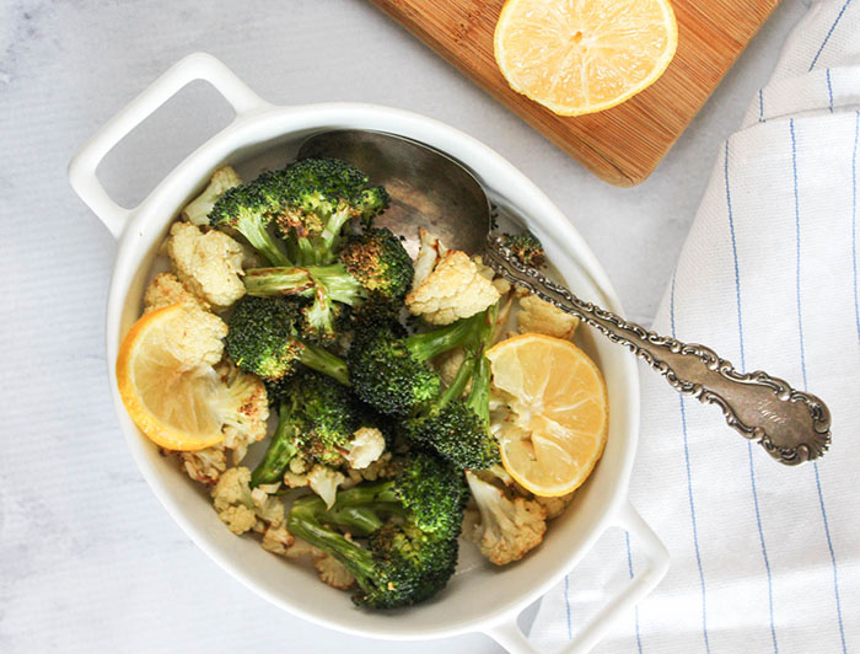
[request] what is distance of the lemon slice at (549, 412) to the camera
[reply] The depth of the lemon slice at (549, 412) is 47.5 cm.
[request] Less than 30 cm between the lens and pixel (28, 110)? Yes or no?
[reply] no
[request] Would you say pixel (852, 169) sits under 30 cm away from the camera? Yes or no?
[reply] no
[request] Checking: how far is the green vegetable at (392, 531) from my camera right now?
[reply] The depth of the green vegetable at (392, 531) is 47.7 cm.
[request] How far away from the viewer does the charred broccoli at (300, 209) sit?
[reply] Measured from the camera, the charred broccoli at (300, 209) is 46.0 cm away.
